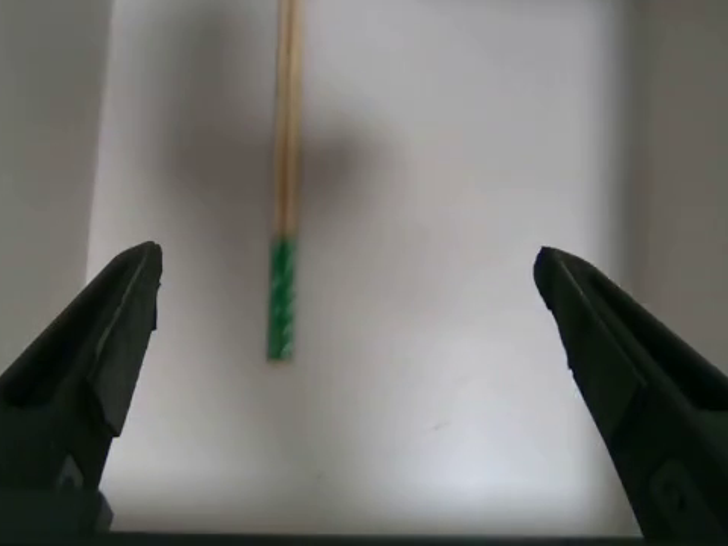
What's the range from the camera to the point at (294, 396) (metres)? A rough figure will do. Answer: 0.29 m
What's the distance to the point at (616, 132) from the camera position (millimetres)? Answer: 317 mm
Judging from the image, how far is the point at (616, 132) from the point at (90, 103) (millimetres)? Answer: 311 mm
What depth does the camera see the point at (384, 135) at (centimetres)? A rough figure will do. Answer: 31 cm
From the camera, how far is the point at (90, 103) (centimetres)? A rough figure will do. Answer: 26 cm
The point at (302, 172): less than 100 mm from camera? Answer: nope
